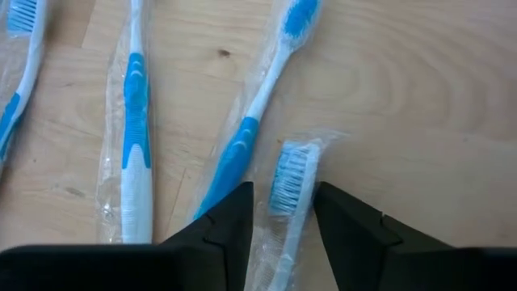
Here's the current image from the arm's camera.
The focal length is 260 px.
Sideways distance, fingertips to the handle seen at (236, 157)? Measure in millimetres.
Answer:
Left: 21 mm
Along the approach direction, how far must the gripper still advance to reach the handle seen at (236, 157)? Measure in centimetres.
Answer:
1.3 cm
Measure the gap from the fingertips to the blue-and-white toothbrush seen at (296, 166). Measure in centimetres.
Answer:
1.1 cm
